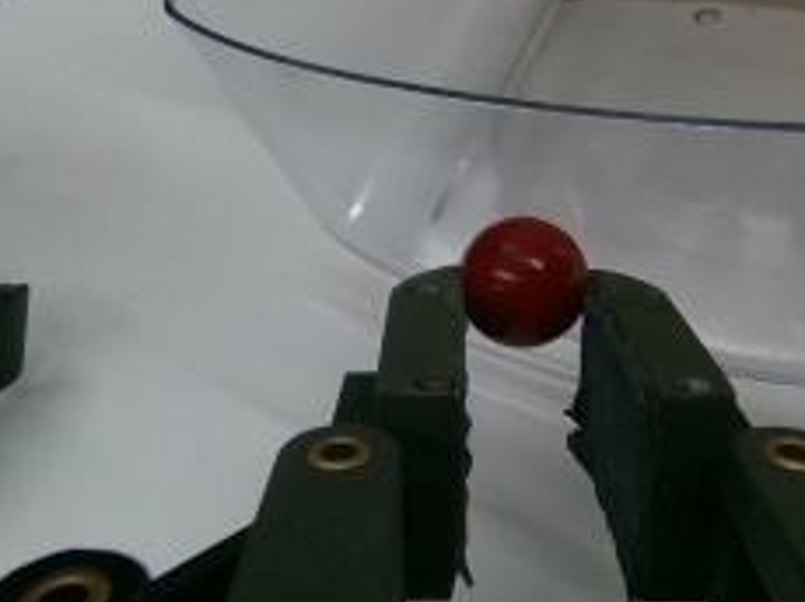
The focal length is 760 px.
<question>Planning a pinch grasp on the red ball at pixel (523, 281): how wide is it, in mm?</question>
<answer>My estimate is 17 mm.</answer>
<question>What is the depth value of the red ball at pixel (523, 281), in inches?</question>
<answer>The camera is 3.9 in from the red ball at pixel (523, 281).</answer>
